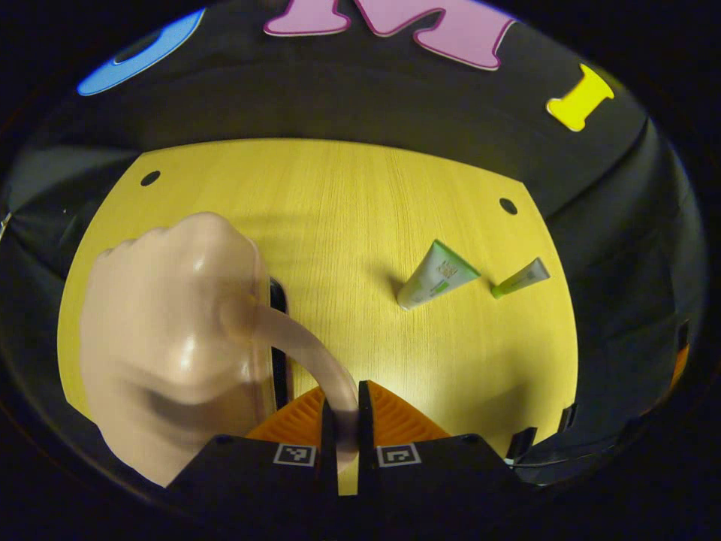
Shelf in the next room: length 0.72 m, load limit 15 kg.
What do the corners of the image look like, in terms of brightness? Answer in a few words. Very dark, almost black
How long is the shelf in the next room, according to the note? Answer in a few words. 0.72 m long
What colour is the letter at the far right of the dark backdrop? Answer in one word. Yellow
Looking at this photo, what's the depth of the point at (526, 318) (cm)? 36.5 centimeters
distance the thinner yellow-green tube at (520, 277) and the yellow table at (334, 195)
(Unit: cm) 34.0 centimeters
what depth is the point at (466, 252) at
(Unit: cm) 38.6 centimeters
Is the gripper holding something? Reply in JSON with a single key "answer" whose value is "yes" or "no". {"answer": "yes"}
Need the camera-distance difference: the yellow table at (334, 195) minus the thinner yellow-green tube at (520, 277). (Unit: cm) 8.7 centimeters
